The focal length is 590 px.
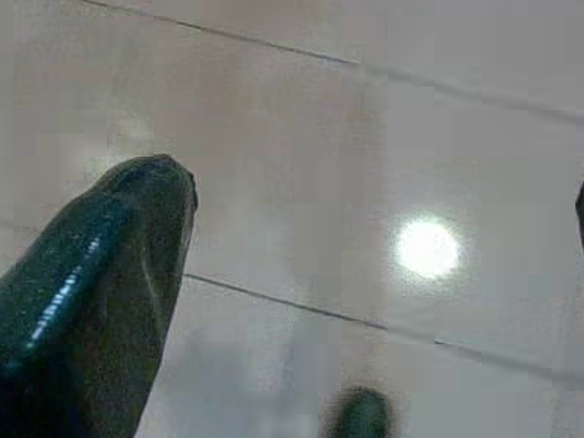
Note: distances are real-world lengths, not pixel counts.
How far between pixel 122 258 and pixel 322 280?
616 millimetres

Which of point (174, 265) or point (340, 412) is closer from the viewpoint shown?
point (174, 265)

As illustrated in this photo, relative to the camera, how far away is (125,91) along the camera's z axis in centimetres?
75.8

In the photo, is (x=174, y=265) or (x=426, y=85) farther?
(x=426, y=85)

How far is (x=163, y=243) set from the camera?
0.087m

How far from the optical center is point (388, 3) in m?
0.745

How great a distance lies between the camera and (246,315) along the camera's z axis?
27.00 inches

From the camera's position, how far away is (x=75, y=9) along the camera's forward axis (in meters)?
0.787

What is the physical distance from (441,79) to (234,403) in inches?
17.63

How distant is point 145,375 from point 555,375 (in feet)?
2.118

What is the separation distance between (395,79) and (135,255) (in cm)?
68.4

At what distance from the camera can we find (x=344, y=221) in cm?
69.0

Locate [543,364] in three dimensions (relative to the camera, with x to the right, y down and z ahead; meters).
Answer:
(0.273, 0.157, 0.637)

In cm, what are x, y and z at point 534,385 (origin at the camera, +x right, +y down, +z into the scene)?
(26.1, 17.9, 63.5)

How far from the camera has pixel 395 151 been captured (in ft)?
2.291

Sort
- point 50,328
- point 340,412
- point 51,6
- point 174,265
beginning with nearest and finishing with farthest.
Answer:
point 50,328 < point 174,265 < point 340,412 < point 51,6

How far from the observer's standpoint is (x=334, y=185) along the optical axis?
2.290 ft

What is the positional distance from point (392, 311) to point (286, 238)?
0.481ft

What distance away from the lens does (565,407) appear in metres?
0.626

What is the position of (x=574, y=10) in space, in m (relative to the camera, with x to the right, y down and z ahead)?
(0.367, -0.270, 0.729)

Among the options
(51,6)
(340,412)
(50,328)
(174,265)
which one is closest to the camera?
(50,328)

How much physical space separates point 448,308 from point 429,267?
0.049 meters

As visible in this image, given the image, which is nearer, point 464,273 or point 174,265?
point 174,265
